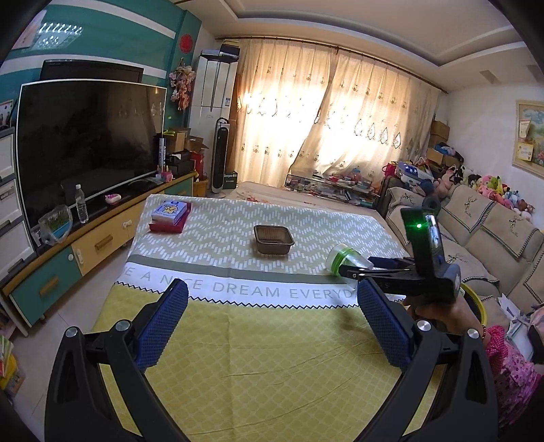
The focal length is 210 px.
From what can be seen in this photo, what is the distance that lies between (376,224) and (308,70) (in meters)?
2.704

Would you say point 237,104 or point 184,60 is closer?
point 184,60

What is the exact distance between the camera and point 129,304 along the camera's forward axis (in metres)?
0.212

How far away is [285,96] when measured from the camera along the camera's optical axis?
97.00 inches

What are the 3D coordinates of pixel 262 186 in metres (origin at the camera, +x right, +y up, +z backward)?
(-0.093, 0.504, -2.750)

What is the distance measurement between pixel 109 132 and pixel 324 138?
2543 millimetres

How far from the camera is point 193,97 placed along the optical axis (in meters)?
2.049

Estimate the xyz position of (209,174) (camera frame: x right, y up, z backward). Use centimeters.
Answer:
(-74.8, 60.9, -247.0)

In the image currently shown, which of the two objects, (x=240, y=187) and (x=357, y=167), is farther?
(x=357, y=167)

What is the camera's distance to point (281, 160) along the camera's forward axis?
2.856 m

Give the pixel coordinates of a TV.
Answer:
(85, 150)

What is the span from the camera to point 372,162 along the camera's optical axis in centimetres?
266.0

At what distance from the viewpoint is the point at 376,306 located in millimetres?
84

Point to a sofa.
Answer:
(483,231)

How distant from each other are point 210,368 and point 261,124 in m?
2.932

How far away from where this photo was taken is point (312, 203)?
2.335 m

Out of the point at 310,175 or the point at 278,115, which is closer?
the point at 278,115

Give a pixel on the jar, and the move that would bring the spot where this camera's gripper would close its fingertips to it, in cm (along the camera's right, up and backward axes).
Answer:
[343,260], offset (12.0, -2.5, -19.2)

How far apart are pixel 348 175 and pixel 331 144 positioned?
49.8 cm

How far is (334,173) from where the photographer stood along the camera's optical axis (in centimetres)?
280.0
